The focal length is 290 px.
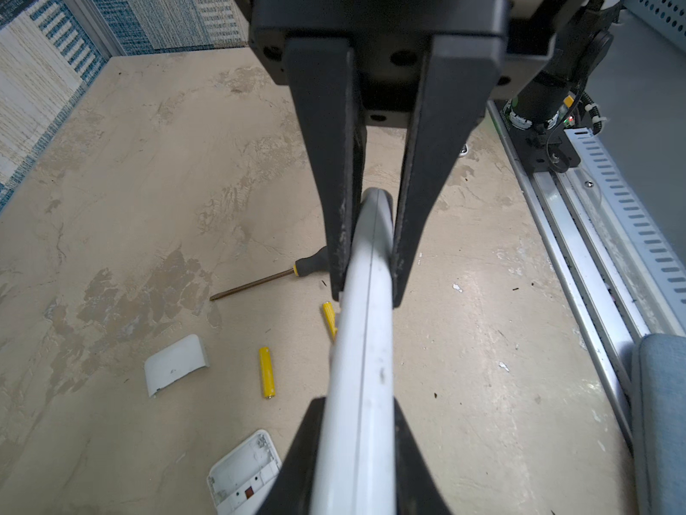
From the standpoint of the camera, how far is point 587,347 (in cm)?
27.6

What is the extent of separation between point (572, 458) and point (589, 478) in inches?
0.58

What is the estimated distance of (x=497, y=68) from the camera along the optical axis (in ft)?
0.23

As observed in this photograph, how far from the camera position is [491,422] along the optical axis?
0.25m

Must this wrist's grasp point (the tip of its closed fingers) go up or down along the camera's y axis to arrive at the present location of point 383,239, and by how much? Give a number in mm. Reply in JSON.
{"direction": "up", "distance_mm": 55}

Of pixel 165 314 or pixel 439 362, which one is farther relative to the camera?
pixel 165 314

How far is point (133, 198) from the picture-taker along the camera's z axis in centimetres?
40.5

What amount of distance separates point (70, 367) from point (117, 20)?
25.51 inches

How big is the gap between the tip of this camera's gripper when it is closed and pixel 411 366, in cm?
19.7

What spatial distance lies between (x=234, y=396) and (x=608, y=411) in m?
0.33

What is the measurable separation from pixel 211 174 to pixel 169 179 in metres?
0.06

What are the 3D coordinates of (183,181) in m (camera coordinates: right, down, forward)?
(-0.227, -0.101, 0.413)

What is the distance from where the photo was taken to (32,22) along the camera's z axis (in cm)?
49.0

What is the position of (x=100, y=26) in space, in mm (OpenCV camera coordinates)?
(-490, -439, 582)

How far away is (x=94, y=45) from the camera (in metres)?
0.59

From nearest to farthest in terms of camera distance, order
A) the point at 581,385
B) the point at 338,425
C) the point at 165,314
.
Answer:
the point at 338,425, the point at 581,385, the point at 165,314

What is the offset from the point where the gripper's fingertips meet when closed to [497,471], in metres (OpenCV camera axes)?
(0.123, 0.114, 0.139)

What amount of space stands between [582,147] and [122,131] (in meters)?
0.70

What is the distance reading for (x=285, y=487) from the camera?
0.06 meters

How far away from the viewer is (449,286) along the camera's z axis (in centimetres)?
31.0

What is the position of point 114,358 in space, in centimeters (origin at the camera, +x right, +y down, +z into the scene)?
(-23.2, 9.6, 30.3)

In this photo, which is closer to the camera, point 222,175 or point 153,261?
point 153,261

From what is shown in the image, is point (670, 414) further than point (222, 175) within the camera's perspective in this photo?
No

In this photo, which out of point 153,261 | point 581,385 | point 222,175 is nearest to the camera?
point 581,385

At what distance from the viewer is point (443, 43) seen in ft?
0.23

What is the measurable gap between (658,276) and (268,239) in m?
0.43

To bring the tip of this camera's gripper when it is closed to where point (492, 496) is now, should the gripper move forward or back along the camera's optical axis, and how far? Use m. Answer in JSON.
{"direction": "forward", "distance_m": 0.132}
